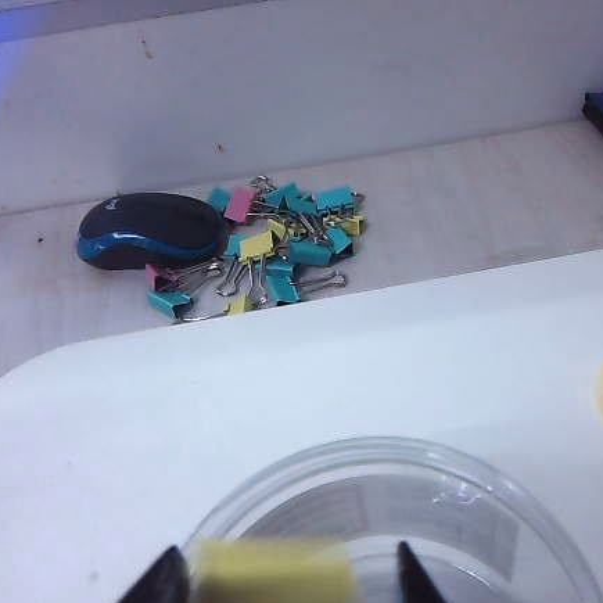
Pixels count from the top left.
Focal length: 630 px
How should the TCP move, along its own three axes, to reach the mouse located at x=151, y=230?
left by 5.1in, down by 3.6in and forward by 12.2in

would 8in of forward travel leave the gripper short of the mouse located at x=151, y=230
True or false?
true

